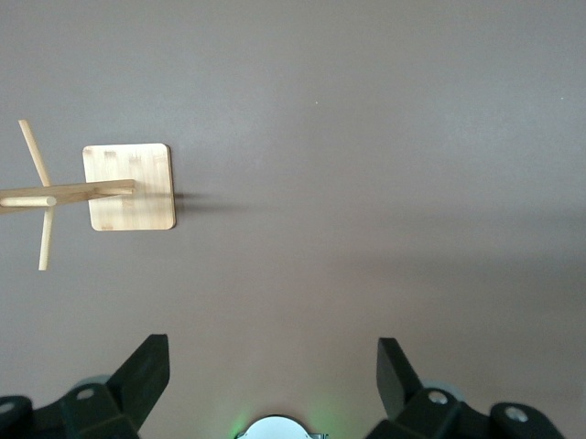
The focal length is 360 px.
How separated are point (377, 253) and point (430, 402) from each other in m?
0.586

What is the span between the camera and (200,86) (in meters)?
0.634

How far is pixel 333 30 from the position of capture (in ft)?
2.009

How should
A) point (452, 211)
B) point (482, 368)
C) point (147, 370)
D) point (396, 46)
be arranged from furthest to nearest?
point (482, 368)
point (452, 211)
point (396, 46)
point (147, 370)

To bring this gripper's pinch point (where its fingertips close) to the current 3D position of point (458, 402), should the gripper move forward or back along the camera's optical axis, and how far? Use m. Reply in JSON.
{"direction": "back", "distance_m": 0.062}

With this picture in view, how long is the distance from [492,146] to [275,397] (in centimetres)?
64.6

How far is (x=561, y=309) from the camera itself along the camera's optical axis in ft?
2.244

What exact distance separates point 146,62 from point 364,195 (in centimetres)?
46.0

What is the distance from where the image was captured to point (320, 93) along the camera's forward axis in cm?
63.0

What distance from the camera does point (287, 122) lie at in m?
0.640

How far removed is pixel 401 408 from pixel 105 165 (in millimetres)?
685

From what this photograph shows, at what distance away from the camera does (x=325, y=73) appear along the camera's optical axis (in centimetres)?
62.5

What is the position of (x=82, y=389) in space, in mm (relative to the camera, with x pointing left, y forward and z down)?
(65, 107, 51)

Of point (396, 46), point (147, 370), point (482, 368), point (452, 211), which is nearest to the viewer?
point (147, 370)

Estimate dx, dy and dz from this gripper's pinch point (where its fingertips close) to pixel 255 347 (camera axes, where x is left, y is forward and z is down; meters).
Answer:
(0.072, 0.550, 0.187)

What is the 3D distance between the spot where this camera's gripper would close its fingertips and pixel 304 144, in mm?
524

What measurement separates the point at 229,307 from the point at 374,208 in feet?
1.125

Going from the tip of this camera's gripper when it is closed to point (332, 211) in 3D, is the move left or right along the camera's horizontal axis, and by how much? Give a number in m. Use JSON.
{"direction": "right", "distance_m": 0.079}

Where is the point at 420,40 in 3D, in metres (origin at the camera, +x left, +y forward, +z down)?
(-0.217, 0.611, -0.318)

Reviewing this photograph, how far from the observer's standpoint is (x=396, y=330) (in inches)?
27.55

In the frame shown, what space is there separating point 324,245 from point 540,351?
19.00 inches

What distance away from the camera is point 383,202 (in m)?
0.660

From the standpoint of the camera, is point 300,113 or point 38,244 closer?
point 300,113

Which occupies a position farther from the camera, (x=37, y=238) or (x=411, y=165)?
(x=37, y=238)

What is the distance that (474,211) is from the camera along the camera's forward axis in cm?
65.8

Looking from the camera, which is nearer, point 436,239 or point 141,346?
point 141,346

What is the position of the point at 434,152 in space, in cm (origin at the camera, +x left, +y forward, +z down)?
(-25.2, 64.2, -12.9)
